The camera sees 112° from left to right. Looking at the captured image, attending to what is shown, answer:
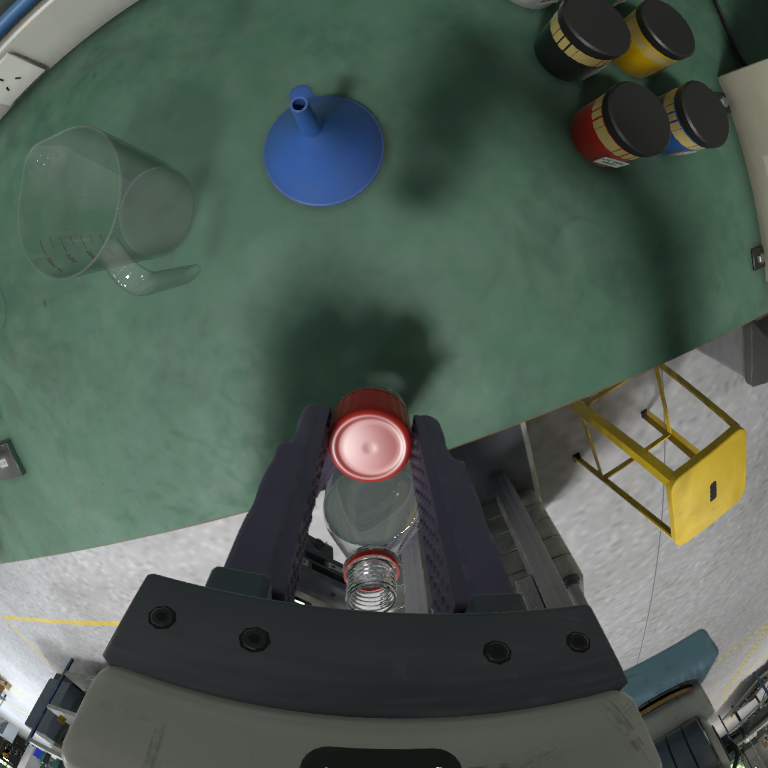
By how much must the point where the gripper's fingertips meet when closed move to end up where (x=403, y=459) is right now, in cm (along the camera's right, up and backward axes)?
(1.3, -1.1, 1.5)

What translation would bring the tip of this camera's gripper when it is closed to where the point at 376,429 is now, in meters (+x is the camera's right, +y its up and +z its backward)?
(0.003, 0.001, 0.019)

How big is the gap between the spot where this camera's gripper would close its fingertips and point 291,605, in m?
0.11

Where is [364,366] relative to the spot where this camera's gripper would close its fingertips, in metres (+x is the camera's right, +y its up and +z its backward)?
(-0.014, 0.036, -0.227)

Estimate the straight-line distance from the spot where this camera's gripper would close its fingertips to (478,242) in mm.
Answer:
263

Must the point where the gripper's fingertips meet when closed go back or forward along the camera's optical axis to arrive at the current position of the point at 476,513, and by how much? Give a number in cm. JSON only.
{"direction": "back", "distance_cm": 6.5}

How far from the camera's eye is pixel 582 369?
398 mm

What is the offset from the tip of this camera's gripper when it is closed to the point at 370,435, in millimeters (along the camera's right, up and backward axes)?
(1, -1, 19)

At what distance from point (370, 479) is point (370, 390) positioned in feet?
0.12

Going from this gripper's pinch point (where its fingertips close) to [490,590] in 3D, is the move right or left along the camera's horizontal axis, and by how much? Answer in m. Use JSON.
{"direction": "right", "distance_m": 0.029}

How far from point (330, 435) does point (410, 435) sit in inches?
1.21

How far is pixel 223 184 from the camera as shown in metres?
0.33

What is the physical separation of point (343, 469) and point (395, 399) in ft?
0.12

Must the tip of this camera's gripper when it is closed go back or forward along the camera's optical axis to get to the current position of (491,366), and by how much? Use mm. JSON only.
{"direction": "forward", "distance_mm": 229}

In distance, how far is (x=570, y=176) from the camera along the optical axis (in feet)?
1.09

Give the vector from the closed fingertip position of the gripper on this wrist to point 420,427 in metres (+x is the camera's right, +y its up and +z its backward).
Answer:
(0.020, 0.002, 0.014)

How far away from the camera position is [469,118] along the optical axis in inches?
12.35

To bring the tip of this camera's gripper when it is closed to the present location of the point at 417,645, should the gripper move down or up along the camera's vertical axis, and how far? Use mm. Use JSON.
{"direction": "down", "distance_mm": 21}

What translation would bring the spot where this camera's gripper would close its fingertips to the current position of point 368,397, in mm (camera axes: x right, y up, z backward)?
(0, 13, 12)

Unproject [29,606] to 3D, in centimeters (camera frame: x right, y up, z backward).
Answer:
(-288.9, -181.3, -186.9)
